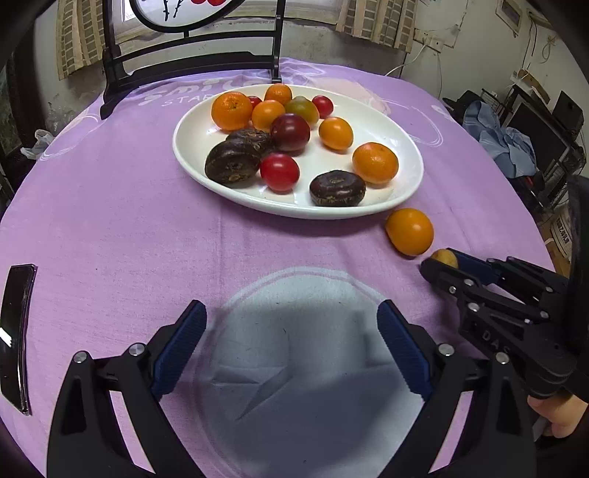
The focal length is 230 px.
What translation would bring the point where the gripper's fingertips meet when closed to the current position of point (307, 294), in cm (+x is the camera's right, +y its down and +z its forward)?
(1.1, -0.1, 1.3)

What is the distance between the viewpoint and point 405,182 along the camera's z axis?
0.18 meters

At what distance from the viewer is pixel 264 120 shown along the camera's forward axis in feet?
0.68

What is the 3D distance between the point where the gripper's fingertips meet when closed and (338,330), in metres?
0.04

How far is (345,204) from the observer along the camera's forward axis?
0.496 ft

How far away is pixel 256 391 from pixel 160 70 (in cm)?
52.0

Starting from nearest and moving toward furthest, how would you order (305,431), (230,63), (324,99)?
(305,431), (324,99), (230,63)

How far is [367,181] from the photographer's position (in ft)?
0.63

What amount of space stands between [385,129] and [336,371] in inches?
10.60

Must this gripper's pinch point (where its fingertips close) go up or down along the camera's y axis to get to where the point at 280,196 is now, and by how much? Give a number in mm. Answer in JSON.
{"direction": "up", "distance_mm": 71}

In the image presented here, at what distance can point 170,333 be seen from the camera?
0.08 metres

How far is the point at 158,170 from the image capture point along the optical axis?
19.0cm

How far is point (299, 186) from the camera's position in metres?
0.19

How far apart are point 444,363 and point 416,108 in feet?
1.54

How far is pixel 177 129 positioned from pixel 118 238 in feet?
0.37

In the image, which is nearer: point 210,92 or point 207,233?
point 207,233

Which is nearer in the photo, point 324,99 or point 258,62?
point 324,99

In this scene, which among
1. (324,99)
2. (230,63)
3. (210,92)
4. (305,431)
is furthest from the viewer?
(230,63)

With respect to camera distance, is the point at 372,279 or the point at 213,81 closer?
the point at 372,279

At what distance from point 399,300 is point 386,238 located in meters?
0.05

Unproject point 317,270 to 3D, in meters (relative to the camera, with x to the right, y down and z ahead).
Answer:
(0.018, 0.020, 0.153)

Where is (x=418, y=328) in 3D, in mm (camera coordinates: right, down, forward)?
(56, 38, 83)

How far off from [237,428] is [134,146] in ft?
0.99

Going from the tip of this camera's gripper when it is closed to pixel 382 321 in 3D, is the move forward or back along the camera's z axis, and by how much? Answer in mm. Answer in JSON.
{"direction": "back", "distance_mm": 24}

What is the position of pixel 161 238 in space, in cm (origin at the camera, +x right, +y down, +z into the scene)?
(-9.9, -0.2, 15.3)

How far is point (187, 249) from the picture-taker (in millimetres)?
151

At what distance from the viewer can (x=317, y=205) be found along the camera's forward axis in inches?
6.41
